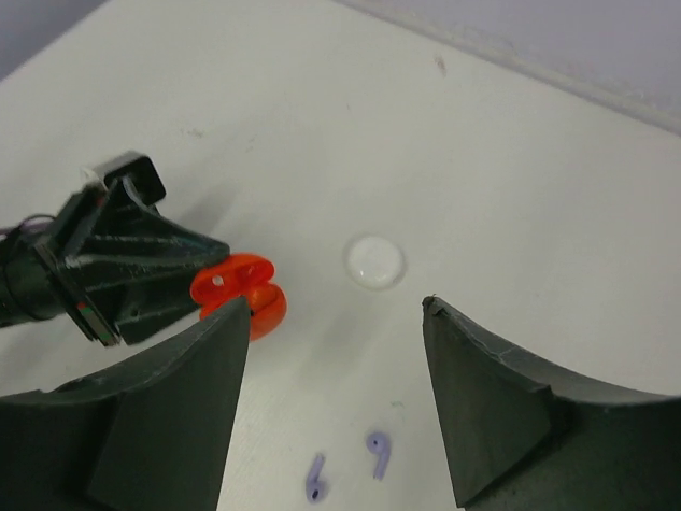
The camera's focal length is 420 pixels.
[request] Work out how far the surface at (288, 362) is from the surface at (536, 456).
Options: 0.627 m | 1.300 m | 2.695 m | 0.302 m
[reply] 0.302 m
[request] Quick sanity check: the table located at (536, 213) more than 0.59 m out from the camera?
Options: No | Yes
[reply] No
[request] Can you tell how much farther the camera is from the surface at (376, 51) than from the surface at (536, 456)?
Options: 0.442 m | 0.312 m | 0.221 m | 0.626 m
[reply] 0.442 m
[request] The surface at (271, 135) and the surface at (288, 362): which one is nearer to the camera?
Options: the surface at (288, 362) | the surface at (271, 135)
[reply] the surface at (288, 362)
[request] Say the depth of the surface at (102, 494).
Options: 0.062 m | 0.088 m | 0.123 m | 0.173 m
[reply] 0.062 m
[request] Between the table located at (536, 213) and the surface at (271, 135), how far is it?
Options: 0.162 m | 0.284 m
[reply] 0.284 m
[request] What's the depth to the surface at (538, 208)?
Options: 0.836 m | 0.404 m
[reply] 0.404 m
